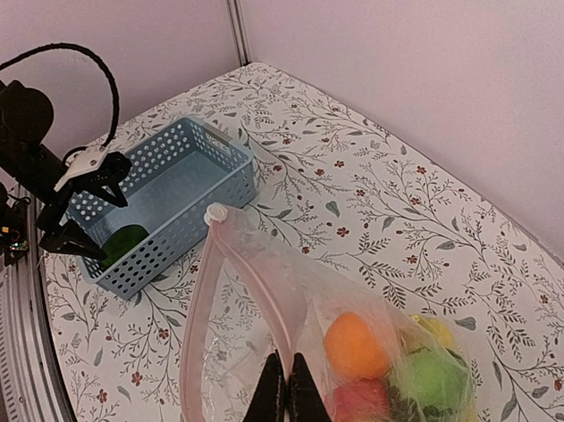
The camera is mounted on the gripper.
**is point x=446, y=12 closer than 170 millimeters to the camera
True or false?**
False

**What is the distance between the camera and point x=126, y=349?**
349 millimeters

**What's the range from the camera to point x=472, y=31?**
313 millimeters

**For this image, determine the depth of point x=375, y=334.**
258 millimeters

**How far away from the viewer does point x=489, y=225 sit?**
402 millimeters

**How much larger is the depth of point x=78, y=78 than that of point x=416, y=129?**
92 millimeters

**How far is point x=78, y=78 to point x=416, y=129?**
797 millimeters

